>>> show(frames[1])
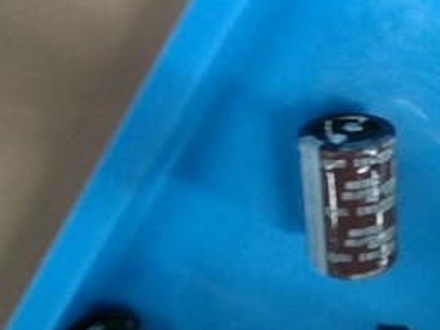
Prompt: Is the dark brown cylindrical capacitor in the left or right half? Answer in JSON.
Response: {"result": "right"}

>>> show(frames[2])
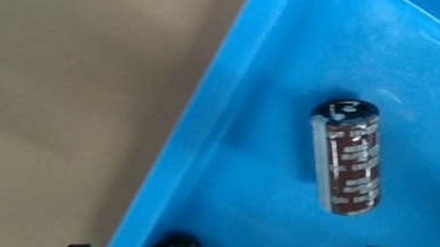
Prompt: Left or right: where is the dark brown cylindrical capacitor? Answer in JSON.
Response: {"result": "right"}

